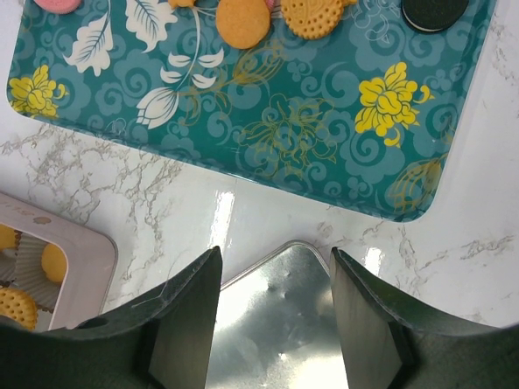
The left-right offset of the round orange cookie located at (x=18, y=306) with respect to the end effector is 190mm left.
The left-right offset of the tray located at (x=343, y=118) with respect to the end effector is 54mm right.
Ignoring sideways offset, the tray located at (x=343, y=118) is ahead of the fingertips along the gripper's pointing direction by 149mm.
Counting only the direction the gripper points, the round orange cookie located at (x=18, y=306) is ahead of the jaw tips by 29mm.
